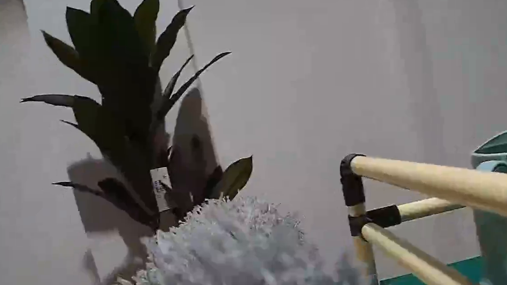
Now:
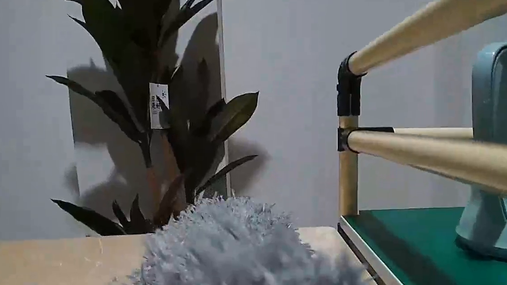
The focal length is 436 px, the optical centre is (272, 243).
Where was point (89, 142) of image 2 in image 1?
[100, 231]
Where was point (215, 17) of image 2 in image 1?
[196, 92]
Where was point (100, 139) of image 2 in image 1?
[111, 226]
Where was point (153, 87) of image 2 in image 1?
[154, 173]
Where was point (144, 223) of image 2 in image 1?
out of view
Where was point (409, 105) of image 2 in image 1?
[392, 133]
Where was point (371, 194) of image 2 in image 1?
hidden
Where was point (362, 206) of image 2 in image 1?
hidden
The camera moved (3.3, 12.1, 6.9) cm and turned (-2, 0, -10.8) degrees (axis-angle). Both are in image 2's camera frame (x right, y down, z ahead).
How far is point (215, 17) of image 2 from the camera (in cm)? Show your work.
In image 1: (196, 92)
Lens distortion: too large to triangulate
Depth by eye ≈ 131.7 cm
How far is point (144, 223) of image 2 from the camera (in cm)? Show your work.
In image 1: out of view, so can't triangulate
Depth by eye ≈ 129.7 cm
